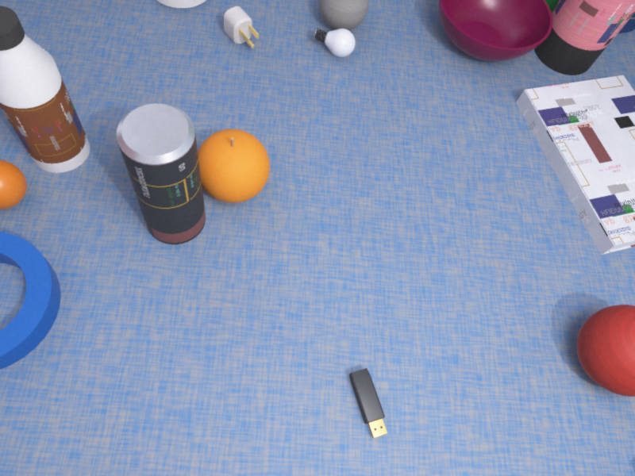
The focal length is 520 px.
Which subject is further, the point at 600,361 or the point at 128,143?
the point at 600,361

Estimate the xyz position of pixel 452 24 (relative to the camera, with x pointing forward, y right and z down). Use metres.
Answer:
(0.578, 0.150, -0.239)

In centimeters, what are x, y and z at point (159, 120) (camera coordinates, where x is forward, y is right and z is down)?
(36.2, -11.0, -8.2)

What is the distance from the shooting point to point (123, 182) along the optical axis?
1.601 ft

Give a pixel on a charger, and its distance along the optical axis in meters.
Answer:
[239, 26], 0.561 meters

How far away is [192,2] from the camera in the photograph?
592mm

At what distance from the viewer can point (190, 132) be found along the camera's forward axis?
14.28 inches

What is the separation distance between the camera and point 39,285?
409mm

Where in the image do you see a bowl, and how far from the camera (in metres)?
(496, 26), 0.651 metres

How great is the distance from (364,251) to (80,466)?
289 mm

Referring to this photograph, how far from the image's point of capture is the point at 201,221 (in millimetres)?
457

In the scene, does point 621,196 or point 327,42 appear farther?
point 327,42

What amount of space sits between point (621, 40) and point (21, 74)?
69.7cm

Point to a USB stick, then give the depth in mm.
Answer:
[368, 401], 417 mm

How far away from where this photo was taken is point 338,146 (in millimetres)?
540

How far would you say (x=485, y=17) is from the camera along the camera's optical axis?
65.5cm

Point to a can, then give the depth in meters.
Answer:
[164, 170], 0.359 meters

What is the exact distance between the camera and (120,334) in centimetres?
42.5

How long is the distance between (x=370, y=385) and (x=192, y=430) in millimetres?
144

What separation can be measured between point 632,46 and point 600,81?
0.125m

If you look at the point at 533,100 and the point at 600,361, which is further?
the point at 533,100
